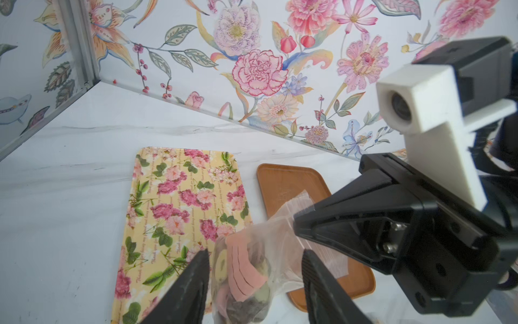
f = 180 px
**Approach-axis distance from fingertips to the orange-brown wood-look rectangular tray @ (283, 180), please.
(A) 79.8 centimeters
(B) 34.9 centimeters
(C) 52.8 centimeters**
B

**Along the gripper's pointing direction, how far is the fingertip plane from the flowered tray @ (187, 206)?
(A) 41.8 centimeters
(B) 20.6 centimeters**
B

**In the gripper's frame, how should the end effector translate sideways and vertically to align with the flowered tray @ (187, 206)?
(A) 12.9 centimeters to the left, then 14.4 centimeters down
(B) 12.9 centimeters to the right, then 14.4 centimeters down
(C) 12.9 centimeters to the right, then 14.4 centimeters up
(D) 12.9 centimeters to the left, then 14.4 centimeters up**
A

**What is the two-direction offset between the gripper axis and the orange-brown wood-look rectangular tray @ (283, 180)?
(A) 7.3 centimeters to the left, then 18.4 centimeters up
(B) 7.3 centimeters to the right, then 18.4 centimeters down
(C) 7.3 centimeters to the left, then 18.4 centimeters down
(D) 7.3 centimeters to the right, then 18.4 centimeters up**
B

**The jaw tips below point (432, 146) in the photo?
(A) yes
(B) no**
A

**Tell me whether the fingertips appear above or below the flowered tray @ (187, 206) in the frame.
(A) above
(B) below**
B

